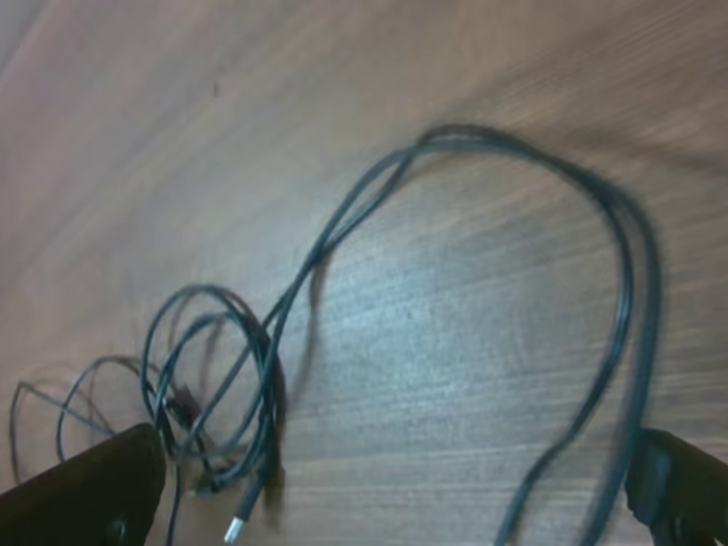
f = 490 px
Question: What is the direct line distance between pixel (522, 379) and pixel (611, 346) (inches)? Just the number.
Answer: 1.4

Question: How far away from the viewer does pixel (62, 252) sit (inches)? Just the number.
Answer: 17.9

Question: Compute the depth of pixel (611, 346) in camera coordinates. (Unit: inches) Just the number.
Answer: 6.3

Question: From the camera, how far is pixel (119, 243) (inches)? Just the number.
Answer: 15.2

